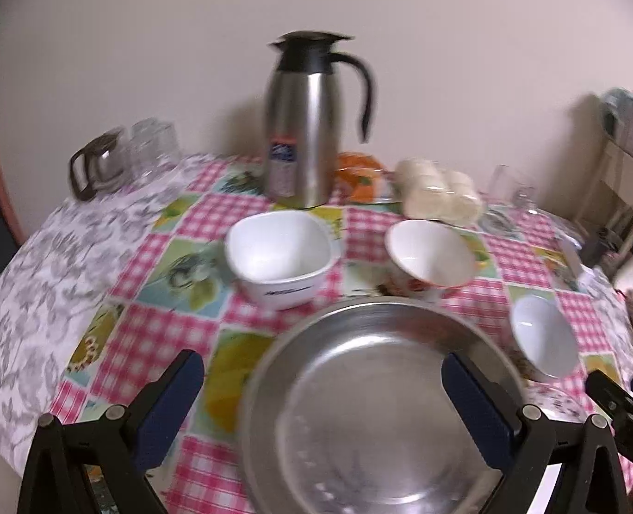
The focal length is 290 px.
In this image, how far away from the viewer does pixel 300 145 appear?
38.1 cm

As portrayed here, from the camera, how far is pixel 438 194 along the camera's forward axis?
0.408m

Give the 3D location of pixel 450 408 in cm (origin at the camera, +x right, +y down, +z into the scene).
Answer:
(11.5, 12.8, 19.8)

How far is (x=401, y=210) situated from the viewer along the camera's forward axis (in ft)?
1.525

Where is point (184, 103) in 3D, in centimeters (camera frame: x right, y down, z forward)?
(-30.1, -35.3, 53.1)

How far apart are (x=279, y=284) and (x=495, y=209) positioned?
1.355ft

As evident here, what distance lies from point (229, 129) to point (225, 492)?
63.7cm

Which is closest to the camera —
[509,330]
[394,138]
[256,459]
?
[256,459]

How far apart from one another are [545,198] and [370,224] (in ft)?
1.849

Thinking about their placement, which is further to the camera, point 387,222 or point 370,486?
point 387,222

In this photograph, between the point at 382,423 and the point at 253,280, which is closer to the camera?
the point at 382,423

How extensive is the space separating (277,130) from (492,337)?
0.395 meters

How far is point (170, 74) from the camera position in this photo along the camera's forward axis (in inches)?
19.07

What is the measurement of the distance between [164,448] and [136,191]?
53.0 centimetres

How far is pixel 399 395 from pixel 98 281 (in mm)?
390

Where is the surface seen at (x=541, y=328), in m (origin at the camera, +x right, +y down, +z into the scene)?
(0.285, 0.087, 0.268)

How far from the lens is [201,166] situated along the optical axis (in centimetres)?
55.0

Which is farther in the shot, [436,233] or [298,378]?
[436,233]

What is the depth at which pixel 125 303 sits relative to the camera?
0.285 m

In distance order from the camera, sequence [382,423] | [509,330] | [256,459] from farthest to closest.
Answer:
[509,330]
[382,423]
[256,459]

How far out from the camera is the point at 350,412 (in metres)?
0.203

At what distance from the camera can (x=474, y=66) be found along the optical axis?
0.420 meters

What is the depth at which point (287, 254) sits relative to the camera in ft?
1.161
